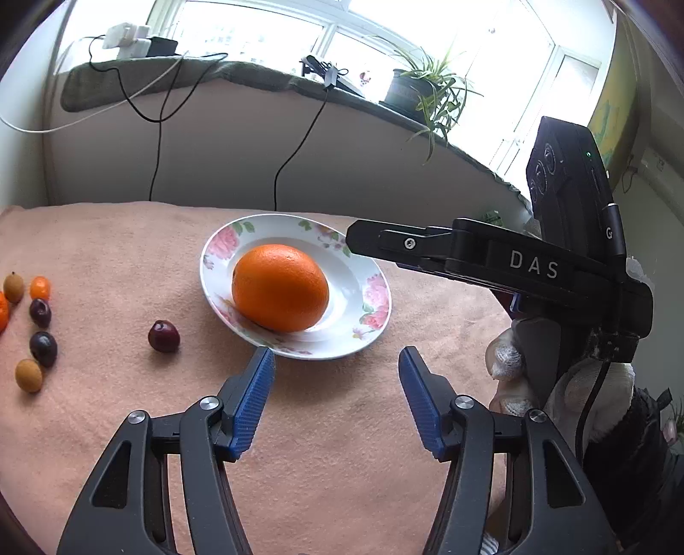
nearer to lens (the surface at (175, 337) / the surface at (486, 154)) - the surface at (175, 337)
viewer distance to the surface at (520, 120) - 135.1cm
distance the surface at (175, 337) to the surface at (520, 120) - 233.3cm
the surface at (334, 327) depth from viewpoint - 22.7cm
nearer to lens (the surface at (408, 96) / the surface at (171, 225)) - the surface at (171, 225)
